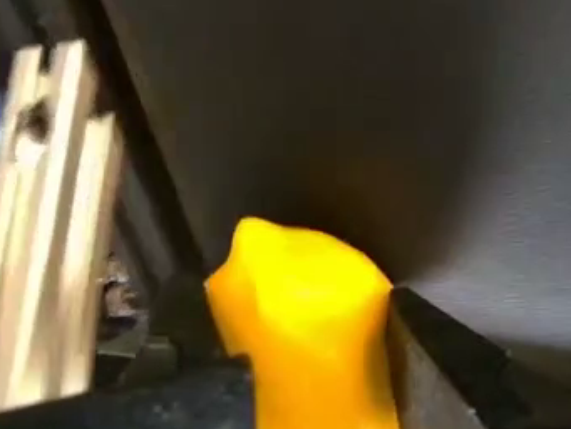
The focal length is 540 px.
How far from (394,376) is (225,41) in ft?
0.22

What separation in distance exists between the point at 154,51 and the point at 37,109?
0.98 inches

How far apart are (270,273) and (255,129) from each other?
30mm

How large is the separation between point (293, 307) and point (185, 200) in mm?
45

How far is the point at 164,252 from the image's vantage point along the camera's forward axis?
12.9 centimetres

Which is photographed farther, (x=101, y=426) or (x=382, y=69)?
(x=382, y=69)

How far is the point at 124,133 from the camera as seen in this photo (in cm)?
11.5

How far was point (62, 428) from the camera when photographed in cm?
4.5

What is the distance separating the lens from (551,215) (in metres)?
0.10

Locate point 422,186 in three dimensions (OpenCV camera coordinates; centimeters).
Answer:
(2.6, -0.5, 10.2)

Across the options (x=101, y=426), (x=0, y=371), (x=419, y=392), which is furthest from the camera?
(x=0, y=371)

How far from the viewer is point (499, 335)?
117mm

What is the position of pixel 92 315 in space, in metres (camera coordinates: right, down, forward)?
(-0.037, 0.020, 0.108)

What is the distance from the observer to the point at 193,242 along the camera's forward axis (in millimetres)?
130

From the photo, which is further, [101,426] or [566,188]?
[566,188]

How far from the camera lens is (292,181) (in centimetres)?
11.1

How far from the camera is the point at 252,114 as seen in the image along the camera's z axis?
4.12 inches

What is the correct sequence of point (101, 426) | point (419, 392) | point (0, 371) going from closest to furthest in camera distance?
point (101, 426)
point (419, 392)
point (0, 371)

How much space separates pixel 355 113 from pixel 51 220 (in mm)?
60

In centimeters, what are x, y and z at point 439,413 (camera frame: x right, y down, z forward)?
(2.0, 2.6, 7.0)

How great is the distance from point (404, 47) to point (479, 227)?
38mm

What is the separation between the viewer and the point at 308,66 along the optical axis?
9.6 cm
